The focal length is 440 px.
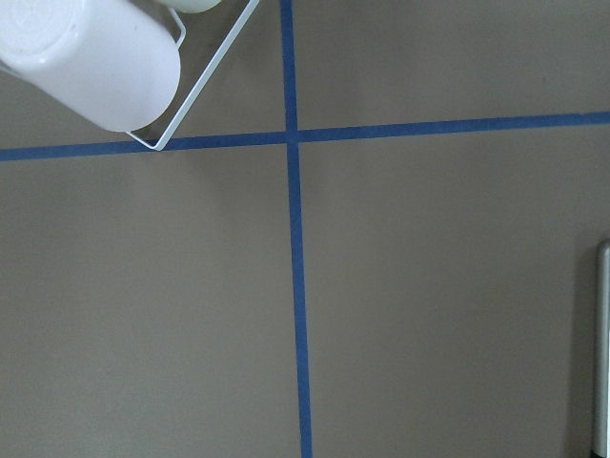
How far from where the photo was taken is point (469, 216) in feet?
1.186

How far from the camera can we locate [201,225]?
369 mm

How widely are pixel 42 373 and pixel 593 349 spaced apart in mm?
466

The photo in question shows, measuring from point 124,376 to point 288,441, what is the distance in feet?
0.495

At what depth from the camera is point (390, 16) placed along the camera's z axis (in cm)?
35.4

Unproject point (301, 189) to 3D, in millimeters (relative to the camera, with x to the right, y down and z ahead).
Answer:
(-3, -35, 365)

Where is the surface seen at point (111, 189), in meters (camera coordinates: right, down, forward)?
(-0.161, -0.035, 0.370)

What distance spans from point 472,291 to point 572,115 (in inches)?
6.36

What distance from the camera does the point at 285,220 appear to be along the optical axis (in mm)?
367

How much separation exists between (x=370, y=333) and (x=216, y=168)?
187mm

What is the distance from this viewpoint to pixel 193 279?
0.372 m

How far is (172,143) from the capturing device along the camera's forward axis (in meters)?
0.366

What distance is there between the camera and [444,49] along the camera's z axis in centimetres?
35.4

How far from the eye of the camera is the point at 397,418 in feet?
1.225

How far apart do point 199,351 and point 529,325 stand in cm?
27.5

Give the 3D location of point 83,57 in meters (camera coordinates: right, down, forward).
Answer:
(-0.108, -0.085, 0.215)

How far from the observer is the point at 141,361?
378mm

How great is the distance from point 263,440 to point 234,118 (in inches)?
10.70
